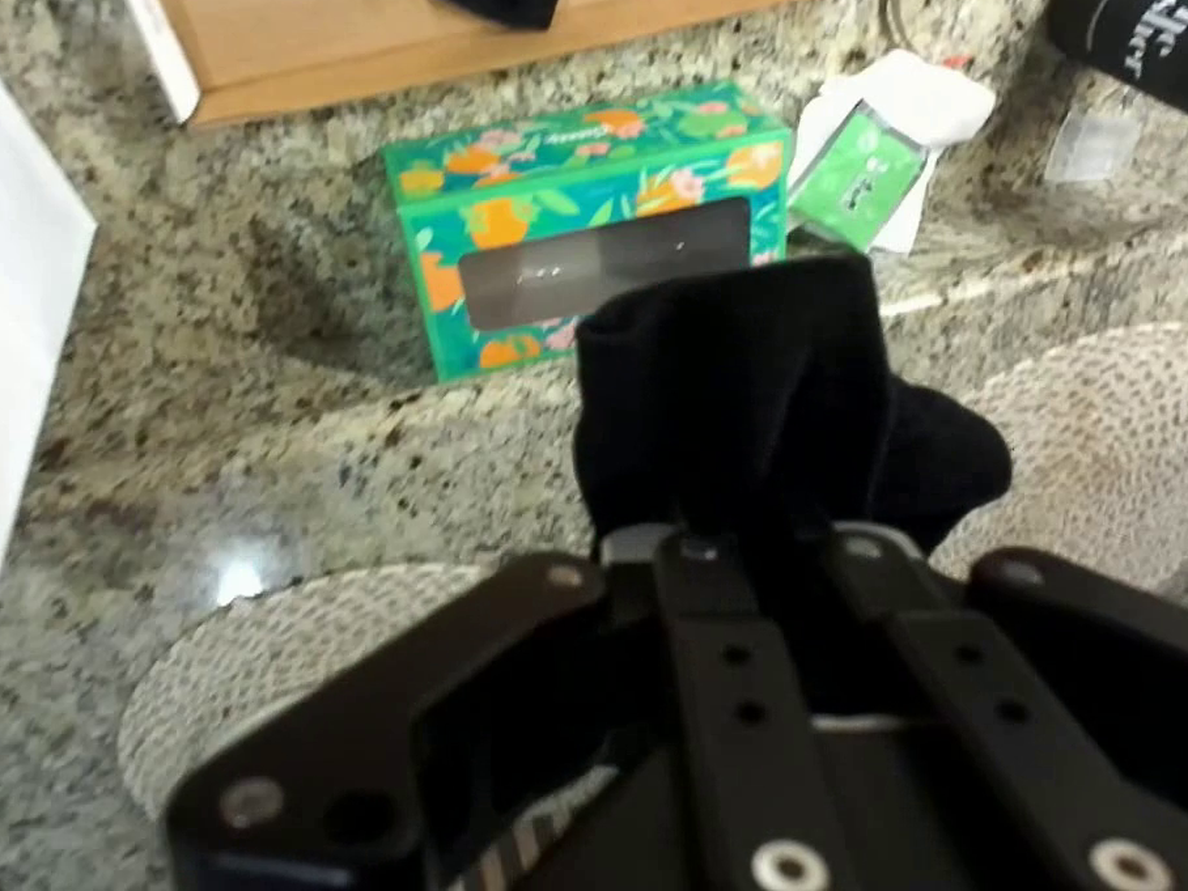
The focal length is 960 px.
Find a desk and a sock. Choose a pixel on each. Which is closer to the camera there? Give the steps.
Desk: pixel (200, 212), depth ≈ 58.3 cm
Sock: pixel (737, 387), depth ≈ 14.2 cm
Depths: 14.2 < 58.3
Answer: sock
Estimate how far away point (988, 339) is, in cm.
65.3
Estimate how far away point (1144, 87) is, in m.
0.588
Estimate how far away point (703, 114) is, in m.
0.571
